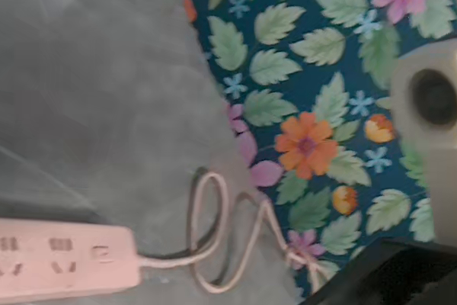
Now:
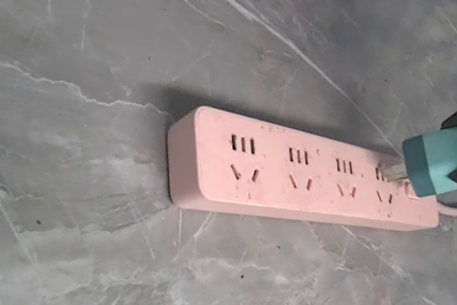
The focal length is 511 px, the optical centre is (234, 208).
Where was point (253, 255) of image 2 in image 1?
out of view
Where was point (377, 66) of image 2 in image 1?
[72, 131]
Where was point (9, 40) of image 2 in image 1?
out of view
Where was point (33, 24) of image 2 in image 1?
out of view
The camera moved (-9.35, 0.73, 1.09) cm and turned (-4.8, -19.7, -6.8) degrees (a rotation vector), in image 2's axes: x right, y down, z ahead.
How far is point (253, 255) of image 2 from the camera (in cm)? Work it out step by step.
In image 1: out of view, so can't triangulate
Estimated depth ≈ 29.0 cm
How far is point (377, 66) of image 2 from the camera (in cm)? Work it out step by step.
In image 1: (72, 131)
Lens distortion: small, but non-square pixels can throw off triangulation
Estimated depth ≈ 42.3 cm
